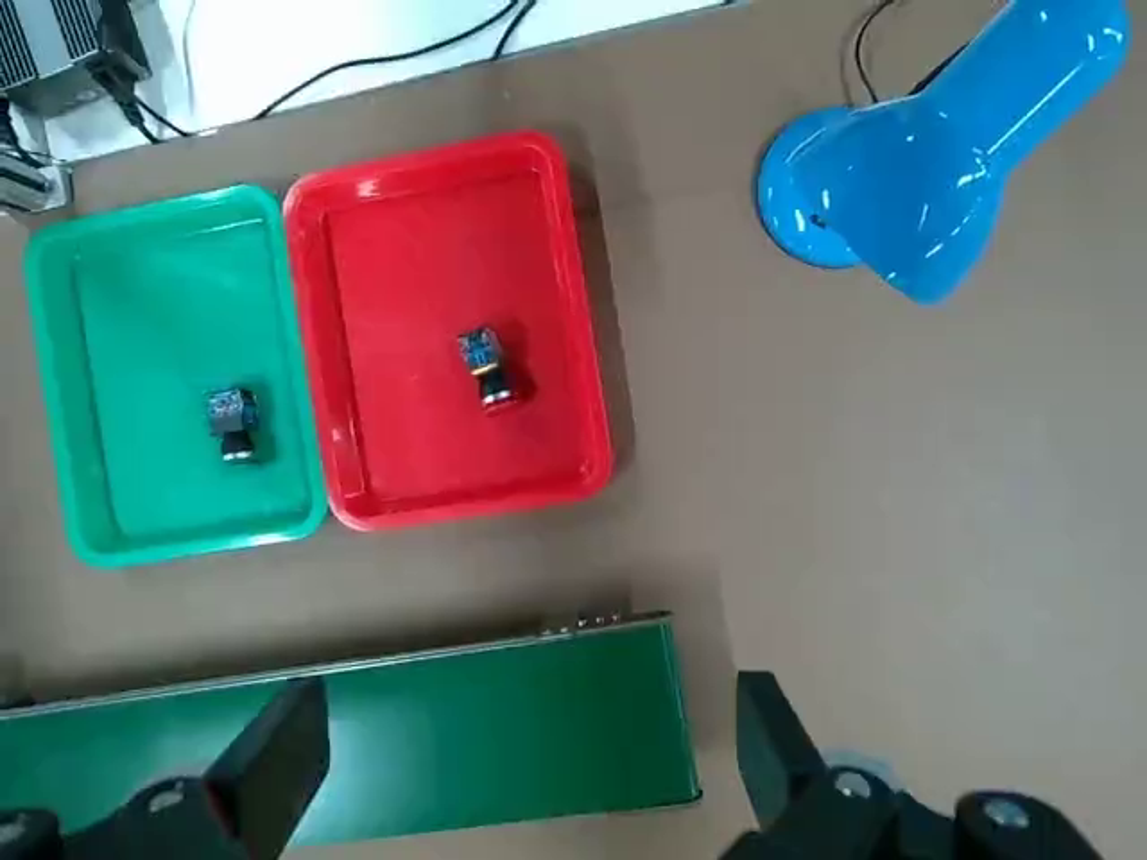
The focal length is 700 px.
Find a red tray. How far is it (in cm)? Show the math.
Pixel: (420, 249)
Endpoints: (419, 152), (477, 513)
Apparent size = √((477 - 419)² + (513 - 152)²) = 366 px
Physical size ≈ 32.8 cm
Depth = focal length · physical size / apparent size = 700 · 32.8 / 366 = 62.7 cm
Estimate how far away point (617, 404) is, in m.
0.640
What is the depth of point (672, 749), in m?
0.574
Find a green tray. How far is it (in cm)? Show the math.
Pixel: (162, 303)
Endpoints: (146, 205), (202, 550)
Apparent size = √((202 - 146)² + (550 - 205)²) = 350 px
Physical size ≈ 32.7 cm
Depth = focal length · physical size / apparent size = 700 · 32.7 / 350 = 65.4 cm
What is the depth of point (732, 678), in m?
0.635
